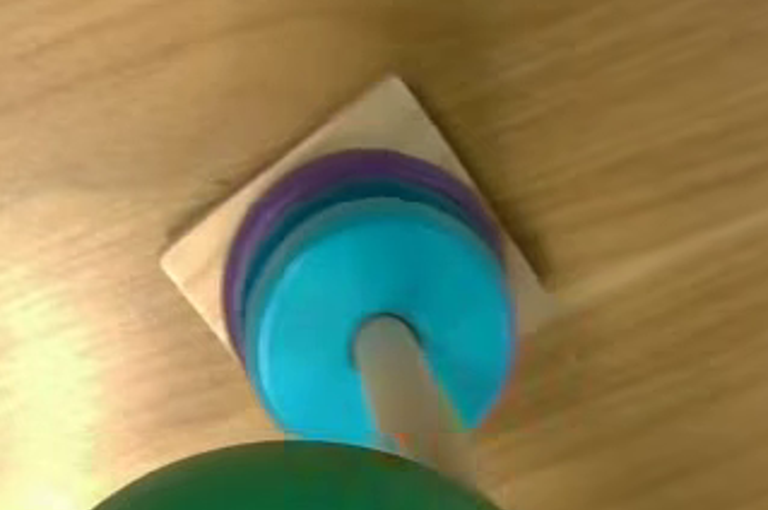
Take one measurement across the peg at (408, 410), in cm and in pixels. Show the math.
True size ≈ 1.4 cm
Edges: (377, 425), (444, 394)
Size in the image = √((444 - 377)² + (425 - 394)²) = 74 px
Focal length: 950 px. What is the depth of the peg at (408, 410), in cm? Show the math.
Depth = focal length · true size / size in the image = 950 · 1.4 / 74 = 18.0 cm
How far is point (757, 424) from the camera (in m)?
0.31
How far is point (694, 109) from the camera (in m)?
0.28
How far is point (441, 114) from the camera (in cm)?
27.4
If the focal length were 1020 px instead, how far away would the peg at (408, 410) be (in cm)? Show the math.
Depth = focal length · true size / size in the image = 1020 · 1.4 / 74 = 19.3 cm
